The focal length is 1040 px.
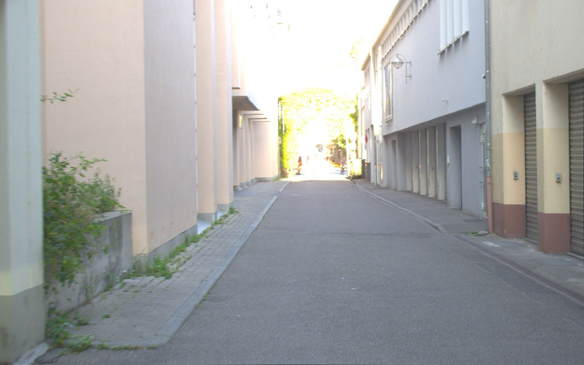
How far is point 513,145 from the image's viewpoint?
814 inches

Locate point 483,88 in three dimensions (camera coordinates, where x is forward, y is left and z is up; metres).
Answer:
(24.03, -4.46, 2.07)

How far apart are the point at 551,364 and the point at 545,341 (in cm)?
112

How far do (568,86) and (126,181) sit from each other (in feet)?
26.1

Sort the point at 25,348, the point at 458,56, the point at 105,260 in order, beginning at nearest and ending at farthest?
the point at 25,348
the point at 105,260
the point at 458,56

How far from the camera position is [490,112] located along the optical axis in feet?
79.9

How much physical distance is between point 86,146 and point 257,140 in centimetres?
4299

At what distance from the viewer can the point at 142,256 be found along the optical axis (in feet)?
43.1

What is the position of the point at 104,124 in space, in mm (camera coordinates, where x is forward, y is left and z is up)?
(13146, 2338, 675)

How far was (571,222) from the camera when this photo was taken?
17248mm

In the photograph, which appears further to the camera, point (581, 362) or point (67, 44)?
point (67, 44)

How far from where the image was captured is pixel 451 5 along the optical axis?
1180 inches

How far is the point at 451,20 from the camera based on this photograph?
1179 inches

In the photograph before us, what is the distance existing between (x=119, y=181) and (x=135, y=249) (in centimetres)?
91

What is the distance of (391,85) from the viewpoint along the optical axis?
5173cm

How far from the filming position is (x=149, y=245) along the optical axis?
518 inches

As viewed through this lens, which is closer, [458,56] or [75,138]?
[75,138]

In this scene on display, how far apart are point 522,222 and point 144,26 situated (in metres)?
10.3

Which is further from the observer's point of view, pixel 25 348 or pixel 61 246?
pixel 61 246

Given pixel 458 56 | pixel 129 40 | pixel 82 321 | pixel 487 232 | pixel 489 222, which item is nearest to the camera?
pixel 82 321

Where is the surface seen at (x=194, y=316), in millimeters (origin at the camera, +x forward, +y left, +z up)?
(10048, 921, -1319)

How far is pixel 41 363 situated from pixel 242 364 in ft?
4.82

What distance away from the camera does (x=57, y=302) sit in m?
8.98
